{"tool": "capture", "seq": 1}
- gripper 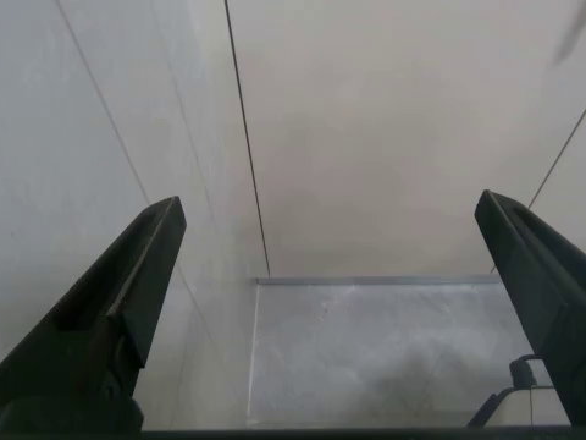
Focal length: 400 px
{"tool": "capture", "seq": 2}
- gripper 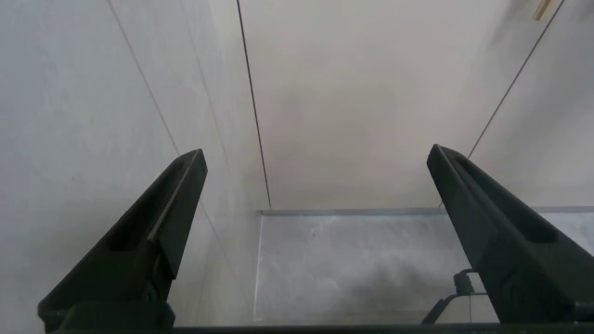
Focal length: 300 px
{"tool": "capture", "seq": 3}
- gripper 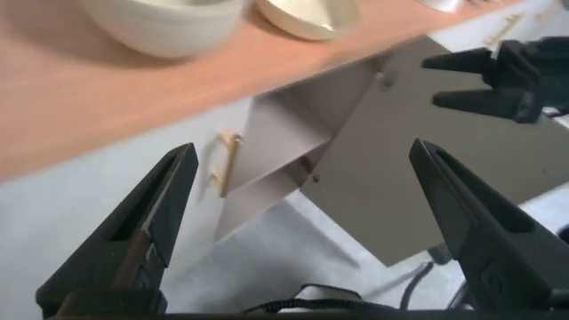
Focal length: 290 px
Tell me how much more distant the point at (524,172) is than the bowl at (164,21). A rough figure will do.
roughly 14 inches
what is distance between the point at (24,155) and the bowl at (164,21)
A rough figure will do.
roughly 5 inches
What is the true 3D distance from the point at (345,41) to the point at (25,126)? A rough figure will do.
roughly 14 inches
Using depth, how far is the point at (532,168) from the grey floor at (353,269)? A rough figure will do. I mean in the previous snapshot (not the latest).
roughly 18 inches
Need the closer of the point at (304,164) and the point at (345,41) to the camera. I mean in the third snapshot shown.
the point at (345,41)
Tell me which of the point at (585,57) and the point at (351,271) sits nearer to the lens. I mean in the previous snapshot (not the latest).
the point at (585,57)
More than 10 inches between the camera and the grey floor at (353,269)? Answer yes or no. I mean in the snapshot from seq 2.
yes
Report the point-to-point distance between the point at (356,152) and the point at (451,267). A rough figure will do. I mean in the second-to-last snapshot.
roughly 17 inches
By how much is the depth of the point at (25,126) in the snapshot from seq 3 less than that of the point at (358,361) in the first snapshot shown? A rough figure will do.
21 inches
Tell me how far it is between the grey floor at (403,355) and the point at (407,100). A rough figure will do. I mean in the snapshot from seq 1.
roughly 19 inches
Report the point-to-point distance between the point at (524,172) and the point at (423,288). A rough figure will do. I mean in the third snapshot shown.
roughly 29 inches
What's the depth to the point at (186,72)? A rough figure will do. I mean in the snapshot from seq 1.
roughly 16 inches
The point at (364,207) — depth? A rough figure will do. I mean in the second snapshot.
roughly 29 inches
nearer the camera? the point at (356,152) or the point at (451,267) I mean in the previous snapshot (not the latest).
the point at (356,152)
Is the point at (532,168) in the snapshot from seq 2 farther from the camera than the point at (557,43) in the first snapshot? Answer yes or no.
yes
